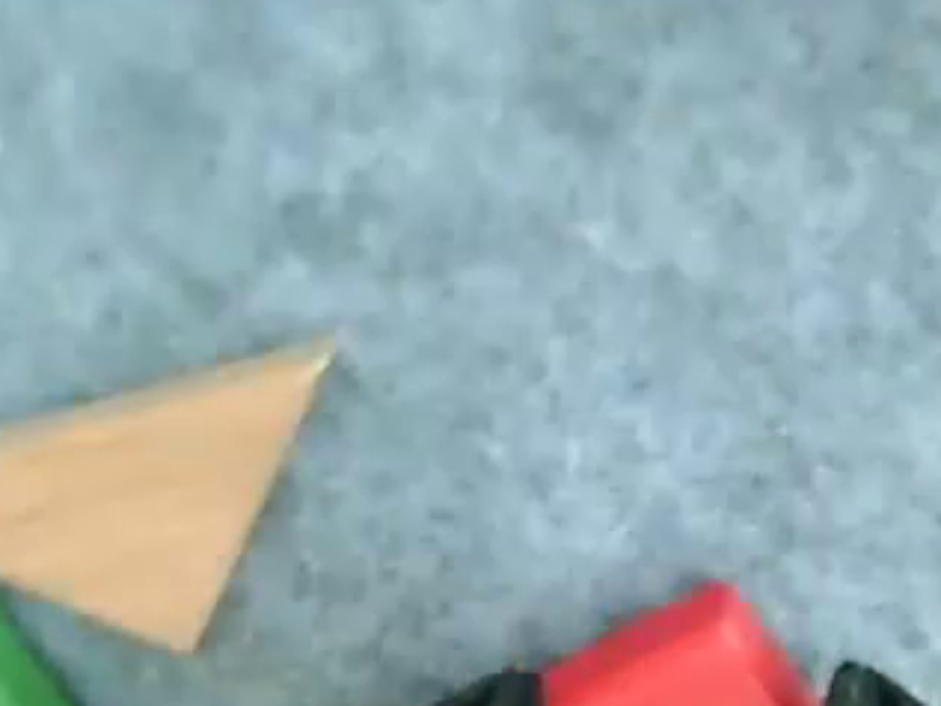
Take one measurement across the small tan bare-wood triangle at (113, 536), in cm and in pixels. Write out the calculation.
Actual size ≈ 2.2 cm
Edge pixels: (77, 406), (141, 635)
Size in the image = √((141 − 77)² + (635 − 406)²) = 238 px
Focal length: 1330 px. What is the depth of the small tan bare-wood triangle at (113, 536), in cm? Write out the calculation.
Depth = focal length × actual size ÷ size in the image = 1330 × 2.2 ÷ 238 = 12.3 cm
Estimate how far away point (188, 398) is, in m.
0.114
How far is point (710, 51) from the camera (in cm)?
10.5
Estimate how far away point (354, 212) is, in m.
0.113
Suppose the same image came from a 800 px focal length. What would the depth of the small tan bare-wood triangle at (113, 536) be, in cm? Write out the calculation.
Depth = focal length × actual size ÷ size in the image = 800 × 2.2 ÷ 238 = 7.4 cm
